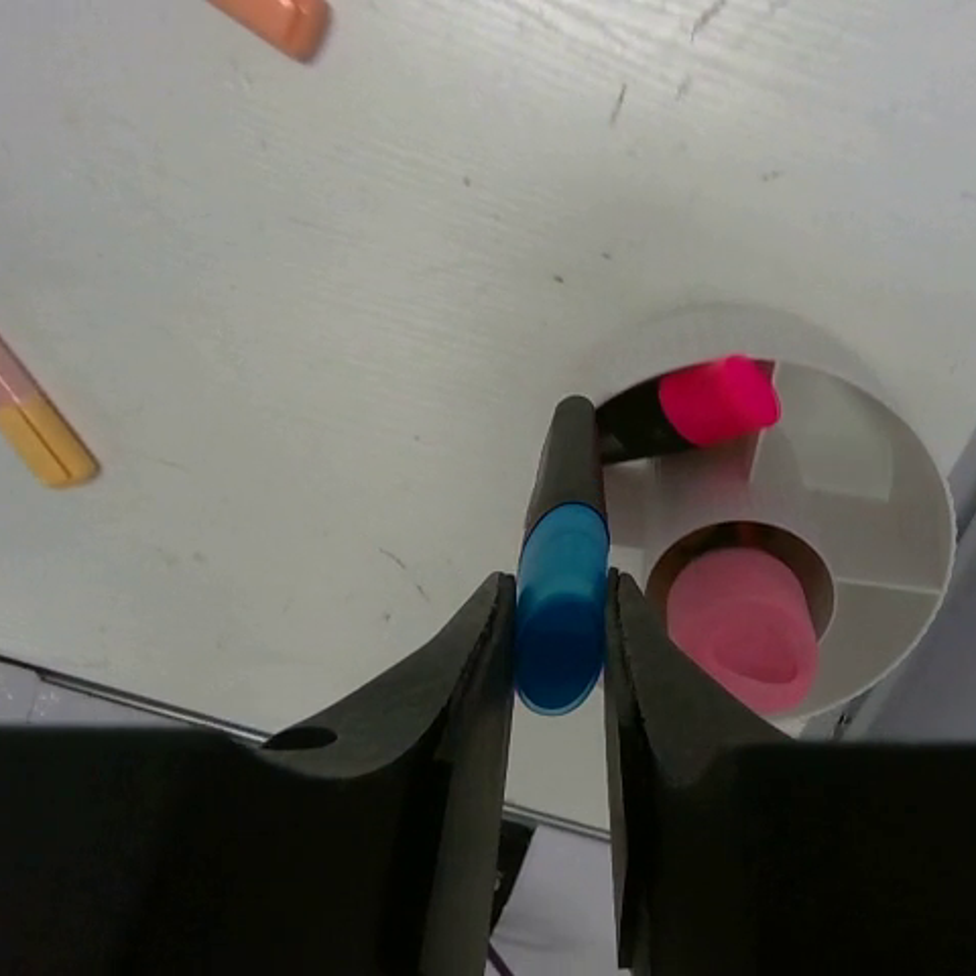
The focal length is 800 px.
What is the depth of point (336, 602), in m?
0.411
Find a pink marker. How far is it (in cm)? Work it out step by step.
Position in the image: (714, 401)
Edges: (673, 372), (695, 446)
Span in pixels = √((695 - 673)² + (446 - 372)²) = 77 px
True span ≈ 2.5 cm
Depth = focal length × true span / span in pixels = 800 × 2.5 / 77 = 26.0 cm
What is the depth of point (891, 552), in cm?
29.3
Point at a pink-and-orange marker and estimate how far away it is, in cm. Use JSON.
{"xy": [23, 415], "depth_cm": 36.0}
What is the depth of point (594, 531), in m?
0.155
